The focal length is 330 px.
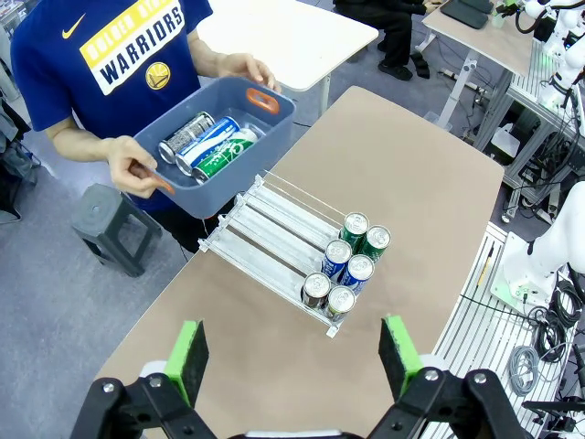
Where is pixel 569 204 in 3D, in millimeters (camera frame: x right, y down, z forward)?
(646, -69, 593)

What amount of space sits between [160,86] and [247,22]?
72.2cm

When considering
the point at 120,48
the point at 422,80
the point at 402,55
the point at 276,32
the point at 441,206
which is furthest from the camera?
the point at 422,80

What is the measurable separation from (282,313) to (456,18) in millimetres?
1481

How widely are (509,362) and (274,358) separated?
2.289ft

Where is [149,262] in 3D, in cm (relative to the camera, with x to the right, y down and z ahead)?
(-84.4, 16.1, 172.8)

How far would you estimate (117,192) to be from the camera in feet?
4.62

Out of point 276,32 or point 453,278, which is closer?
point 453,278

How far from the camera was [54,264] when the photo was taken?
1690 millimetres

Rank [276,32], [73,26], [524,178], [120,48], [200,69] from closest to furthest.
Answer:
[73,26] → [120,48] → [200,69] → [276,32] → [524,178]

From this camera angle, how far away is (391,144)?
0.93 metres

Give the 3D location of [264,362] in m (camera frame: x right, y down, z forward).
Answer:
(-0.074, 0.278, 0.671)

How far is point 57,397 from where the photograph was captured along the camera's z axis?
1342 millimetres

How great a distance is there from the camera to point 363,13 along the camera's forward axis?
1.83 meters

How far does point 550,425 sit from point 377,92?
91.00 inches

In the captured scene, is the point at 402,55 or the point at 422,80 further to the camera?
the point at 422,80

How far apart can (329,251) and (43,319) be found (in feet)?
6.30

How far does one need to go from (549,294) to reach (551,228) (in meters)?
0.25

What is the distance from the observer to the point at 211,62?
720mm

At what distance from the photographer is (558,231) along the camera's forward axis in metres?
0.65

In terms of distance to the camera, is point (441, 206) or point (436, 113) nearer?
point (441, 206)

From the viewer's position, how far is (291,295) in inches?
28.70

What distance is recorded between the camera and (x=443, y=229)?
816mm
